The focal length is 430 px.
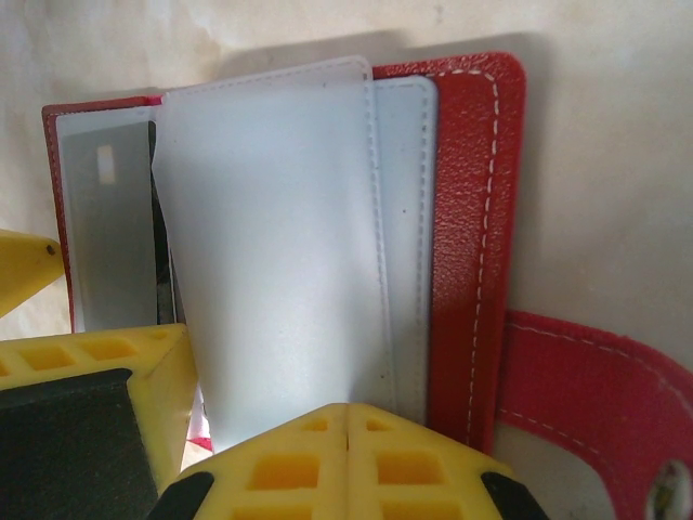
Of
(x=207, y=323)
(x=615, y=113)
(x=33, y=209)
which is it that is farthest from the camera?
(x=33, y=209)

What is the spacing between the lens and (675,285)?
0.061 meters

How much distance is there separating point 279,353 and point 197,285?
0.028 meters

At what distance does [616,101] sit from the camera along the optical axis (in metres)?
0.061

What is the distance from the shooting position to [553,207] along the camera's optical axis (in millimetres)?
68

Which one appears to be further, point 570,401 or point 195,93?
point 195,93

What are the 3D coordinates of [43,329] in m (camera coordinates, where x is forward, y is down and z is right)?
(0.200, 0.031, -0.143)

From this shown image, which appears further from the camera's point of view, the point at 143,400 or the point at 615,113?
the point at 143,400

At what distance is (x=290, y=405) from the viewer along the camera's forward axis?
101 millimetres

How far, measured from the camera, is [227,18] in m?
0.101

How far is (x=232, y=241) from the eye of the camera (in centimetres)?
9.8

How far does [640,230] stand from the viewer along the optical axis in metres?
0.062

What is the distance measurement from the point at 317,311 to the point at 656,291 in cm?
6.0

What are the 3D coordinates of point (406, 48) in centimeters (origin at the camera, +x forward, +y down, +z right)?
(7.7, -4.0, 1.1)

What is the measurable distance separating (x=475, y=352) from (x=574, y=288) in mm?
20

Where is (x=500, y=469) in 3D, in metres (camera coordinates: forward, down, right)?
(0.064, 0.031, 0.023)

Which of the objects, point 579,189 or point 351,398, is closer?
point 579,189

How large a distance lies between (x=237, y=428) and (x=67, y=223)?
9.4 centimetres

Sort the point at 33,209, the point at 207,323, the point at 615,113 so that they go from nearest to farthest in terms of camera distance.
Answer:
the point at 615,113
the point at 207,323
the point at 33,209

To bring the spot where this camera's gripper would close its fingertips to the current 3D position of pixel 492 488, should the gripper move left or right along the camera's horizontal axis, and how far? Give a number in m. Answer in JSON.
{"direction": "right", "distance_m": 0.020}

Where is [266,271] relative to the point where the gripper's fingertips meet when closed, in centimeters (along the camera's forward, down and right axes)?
(0.2, -3.4, -1.8)

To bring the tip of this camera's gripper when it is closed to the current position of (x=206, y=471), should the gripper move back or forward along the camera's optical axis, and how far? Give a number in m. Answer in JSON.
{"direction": "back", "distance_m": 0.029}

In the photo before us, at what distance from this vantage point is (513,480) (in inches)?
2.41

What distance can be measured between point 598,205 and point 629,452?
0.126ft

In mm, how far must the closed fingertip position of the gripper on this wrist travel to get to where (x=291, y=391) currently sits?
16

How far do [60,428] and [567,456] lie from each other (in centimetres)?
8.7

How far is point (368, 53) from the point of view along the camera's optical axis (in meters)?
0.082
